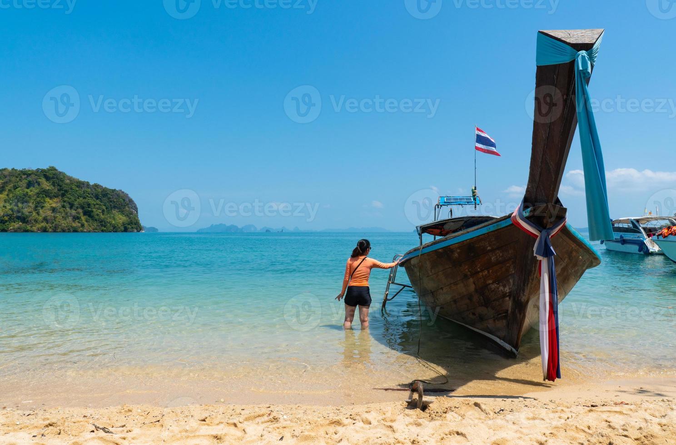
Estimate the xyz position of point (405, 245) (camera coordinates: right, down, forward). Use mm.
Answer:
(11003, 3816, 61812)

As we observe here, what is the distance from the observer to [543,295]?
412cm

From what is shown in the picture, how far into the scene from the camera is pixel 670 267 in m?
21.6

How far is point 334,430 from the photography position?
328 cm

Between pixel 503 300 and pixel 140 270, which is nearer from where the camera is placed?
pixel 503 300

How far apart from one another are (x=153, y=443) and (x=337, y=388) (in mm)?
2239

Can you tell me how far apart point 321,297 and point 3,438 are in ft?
30.5

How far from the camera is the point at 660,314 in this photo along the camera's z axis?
912 cm

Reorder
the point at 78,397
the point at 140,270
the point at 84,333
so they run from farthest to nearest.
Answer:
the point at 140,270 > the point at 84,333 > the point at 78,397

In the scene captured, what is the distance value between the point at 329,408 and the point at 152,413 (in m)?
1.75

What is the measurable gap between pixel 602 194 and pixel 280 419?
360 centimetres

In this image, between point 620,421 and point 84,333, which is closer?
point 620,421

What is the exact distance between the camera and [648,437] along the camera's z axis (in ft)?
9.60

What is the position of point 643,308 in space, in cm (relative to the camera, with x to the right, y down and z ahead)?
(805, 226, 997)

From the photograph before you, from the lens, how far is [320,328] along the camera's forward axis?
7734mm

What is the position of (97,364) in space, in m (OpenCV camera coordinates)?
(-3.55, 2.10, 5.61)

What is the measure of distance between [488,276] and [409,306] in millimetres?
5208

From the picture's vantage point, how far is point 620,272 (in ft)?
64.0

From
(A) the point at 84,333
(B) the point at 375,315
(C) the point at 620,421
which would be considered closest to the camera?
(C) the point at 620,421

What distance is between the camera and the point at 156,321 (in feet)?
27.8

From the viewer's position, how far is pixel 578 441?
115 inches

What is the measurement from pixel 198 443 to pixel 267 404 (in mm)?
1163

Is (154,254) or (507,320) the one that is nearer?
(507,320)
